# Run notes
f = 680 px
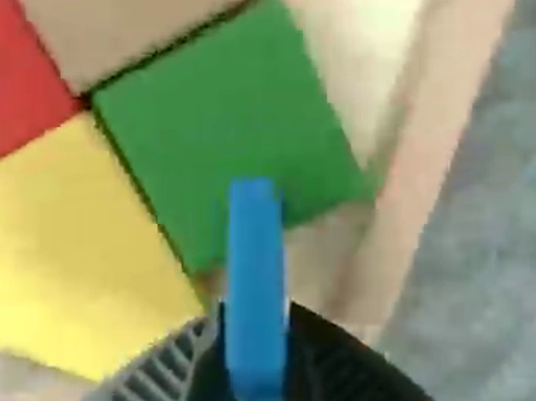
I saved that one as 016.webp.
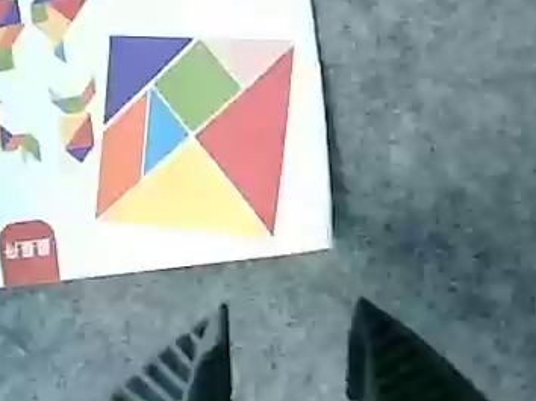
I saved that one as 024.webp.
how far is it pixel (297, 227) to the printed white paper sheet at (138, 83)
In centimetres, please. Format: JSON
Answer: {"answer_cm": 5.6}
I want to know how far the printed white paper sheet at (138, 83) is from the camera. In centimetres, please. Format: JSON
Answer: {"answer_cm": 18.1}
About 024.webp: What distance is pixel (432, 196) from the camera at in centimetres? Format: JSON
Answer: {"answer_cm": 16.0}
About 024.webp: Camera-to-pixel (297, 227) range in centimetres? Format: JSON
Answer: {"answer_cm": 16.9}
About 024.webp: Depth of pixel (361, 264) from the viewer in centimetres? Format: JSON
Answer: {"answer_cm": 16.5}
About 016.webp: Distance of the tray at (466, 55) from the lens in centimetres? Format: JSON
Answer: {"answer_cm": 11.2}
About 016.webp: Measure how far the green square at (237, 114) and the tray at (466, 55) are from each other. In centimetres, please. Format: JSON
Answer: {"answer_cm": 3.9}
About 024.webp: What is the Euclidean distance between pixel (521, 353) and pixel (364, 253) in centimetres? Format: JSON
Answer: {"answer_cm": 4.3}
